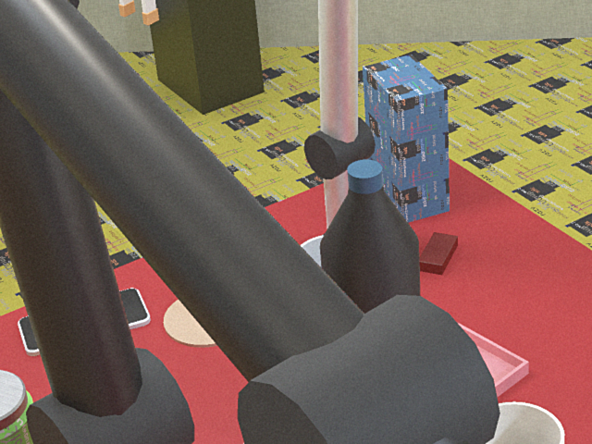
[request] Tell me the distance from the viewpoint to the box near column 409, row 134.
(A) 3.51 meters
(B) 1.53 meters
(C) 2.32 meters
[reply] B
[request] Find the distance between the block near column 437, row 252 and the camera.
(A) 0.18 meters
(B) 0.37 meters
(C) 1.52 meters
(D) 0.75 meters
[reply] C
[request] distance from camera to the point at column 320, row 40?
(A) 1.36 meters
(B) 2.20 meters
[reply] A
[request] Which of the two, the point at column 41, row 32 or the point at column 391, row 122, is further from the camera?
(A) the point at column 41, row 32
(B) the point at column 391, row 122
[reply] B
